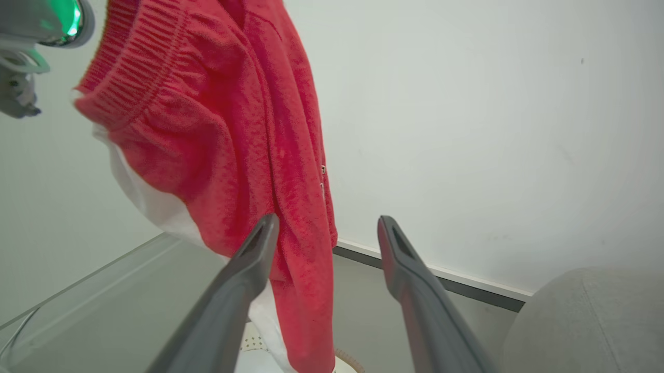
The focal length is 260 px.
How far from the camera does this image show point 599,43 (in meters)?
0.381

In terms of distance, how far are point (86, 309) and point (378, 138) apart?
0.914 meters

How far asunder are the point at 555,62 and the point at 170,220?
24.26 inches

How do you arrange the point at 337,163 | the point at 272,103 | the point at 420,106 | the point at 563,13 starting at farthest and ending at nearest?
the point at 337,163
the point at 420,106
the point at 563,13
the point at 272,103

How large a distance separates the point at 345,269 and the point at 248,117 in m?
0.746

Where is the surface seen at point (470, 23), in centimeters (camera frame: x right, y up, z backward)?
(26.0, 34.3, -45.7)

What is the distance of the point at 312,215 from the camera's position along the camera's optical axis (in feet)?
0.462

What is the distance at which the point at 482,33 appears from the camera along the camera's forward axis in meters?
0.455

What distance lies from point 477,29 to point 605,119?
278 millimetres

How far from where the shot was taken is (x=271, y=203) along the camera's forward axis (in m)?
0.141

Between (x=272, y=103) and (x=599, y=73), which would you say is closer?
(x=272, y=103)

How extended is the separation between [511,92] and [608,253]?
397mm

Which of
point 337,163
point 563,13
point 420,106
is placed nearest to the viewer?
point 563,13

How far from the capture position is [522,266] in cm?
60.5

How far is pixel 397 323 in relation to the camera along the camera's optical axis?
0.647 metres

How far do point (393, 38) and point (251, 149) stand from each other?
54.6cm

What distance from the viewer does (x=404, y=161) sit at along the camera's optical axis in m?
0.635

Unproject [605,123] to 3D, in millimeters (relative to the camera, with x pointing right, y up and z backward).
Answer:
(486, 150, -420)

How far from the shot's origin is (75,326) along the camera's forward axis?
0.645 meters

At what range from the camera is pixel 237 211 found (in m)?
0.140

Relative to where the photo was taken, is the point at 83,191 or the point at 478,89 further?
the point at 83,191

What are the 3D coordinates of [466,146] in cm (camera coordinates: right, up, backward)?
(29.8, 13.4, -55.2)

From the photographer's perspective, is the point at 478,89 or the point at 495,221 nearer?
the point at 478,89
